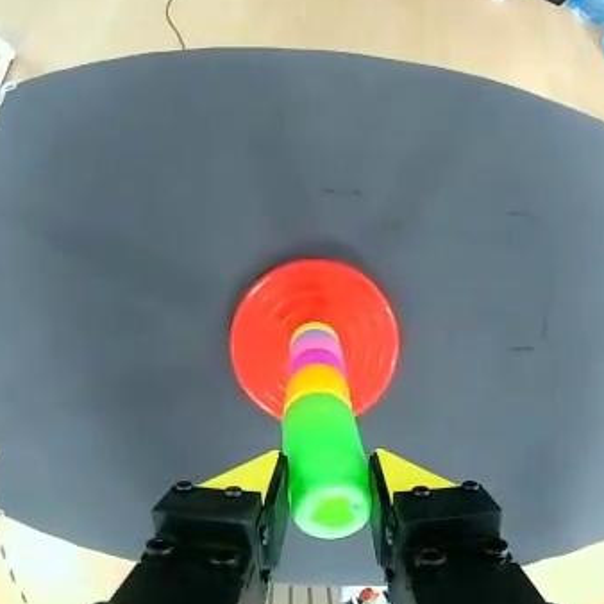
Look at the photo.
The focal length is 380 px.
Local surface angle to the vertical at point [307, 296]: 88°
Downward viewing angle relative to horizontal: 89°
